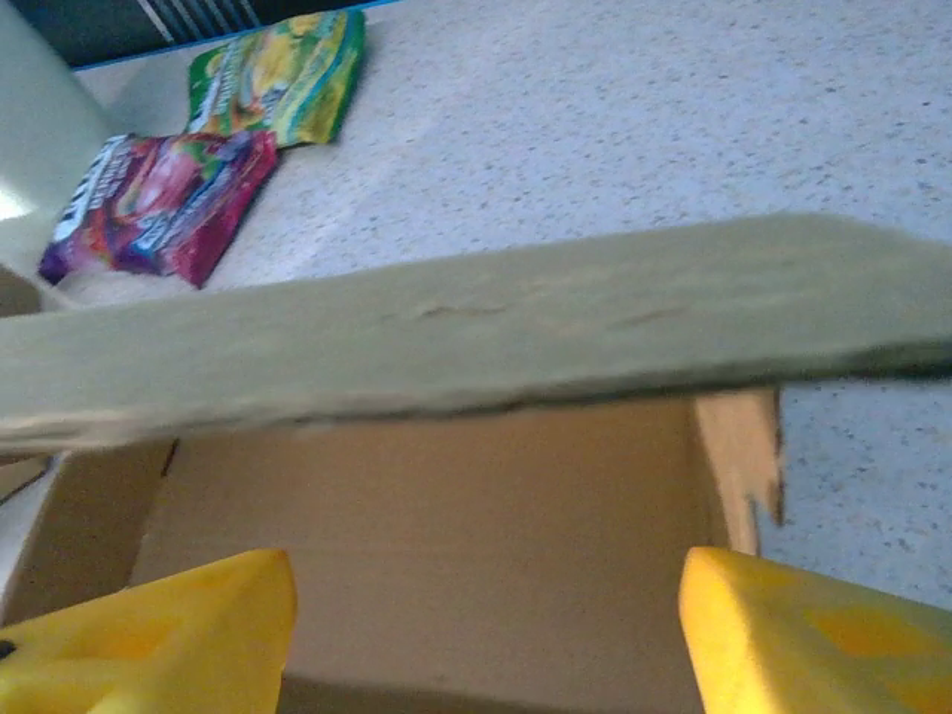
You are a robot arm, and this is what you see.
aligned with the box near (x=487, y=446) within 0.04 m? no
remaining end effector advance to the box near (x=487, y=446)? approximately 151 mm
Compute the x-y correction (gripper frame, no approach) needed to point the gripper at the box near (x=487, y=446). right 2 mm and down 78 mm
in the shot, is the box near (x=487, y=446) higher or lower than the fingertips higher
